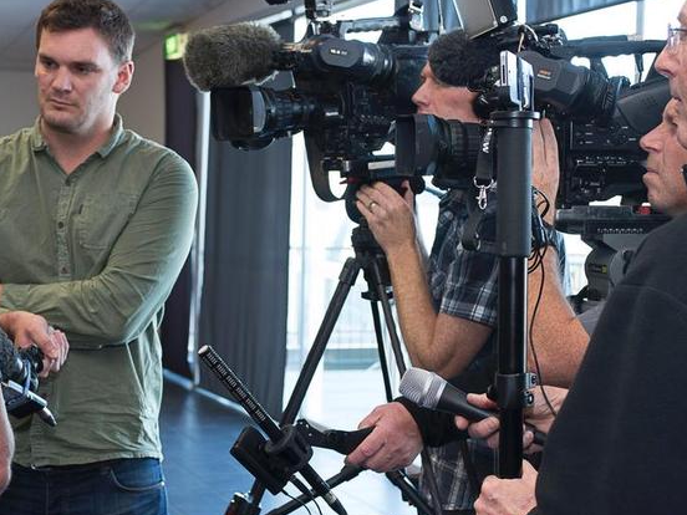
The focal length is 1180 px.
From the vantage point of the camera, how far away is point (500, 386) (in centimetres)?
133

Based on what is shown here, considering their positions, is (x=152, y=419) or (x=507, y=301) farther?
(x=152, y=419)

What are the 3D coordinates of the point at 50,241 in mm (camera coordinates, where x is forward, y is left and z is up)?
(2020, 507, 27)

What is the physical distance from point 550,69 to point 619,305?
548 millimetres

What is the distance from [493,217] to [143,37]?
873cm

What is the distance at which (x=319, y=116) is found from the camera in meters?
2.04

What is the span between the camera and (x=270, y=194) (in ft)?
24.0

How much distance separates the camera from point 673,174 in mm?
1371

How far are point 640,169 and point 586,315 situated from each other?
0.23 meters

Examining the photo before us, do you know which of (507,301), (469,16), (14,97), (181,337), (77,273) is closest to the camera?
(507,301)

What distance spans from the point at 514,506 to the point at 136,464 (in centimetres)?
92

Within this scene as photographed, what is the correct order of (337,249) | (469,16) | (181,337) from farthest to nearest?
(181,337), (337,249), (469,16)

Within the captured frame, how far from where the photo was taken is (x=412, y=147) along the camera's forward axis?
1694 mm

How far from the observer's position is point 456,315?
175 cm

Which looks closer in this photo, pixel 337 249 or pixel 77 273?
pixel 77 273

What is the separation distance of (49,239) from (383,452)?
2.32 feet

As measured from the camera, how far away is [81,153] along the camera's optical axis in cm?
206

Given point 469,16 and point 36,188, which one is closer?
point 469,16

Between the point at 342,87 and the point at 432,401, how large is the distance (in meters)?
0.77

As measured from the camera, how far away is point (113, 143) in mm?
2063

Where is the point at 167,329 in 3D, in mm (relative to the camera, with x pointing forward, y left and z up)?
(9362, 1403, -570)

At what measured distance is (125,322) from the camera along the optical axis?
1.94 meters

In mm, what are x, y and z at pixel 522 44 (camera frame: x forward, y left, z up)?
(1599, -235, 282)
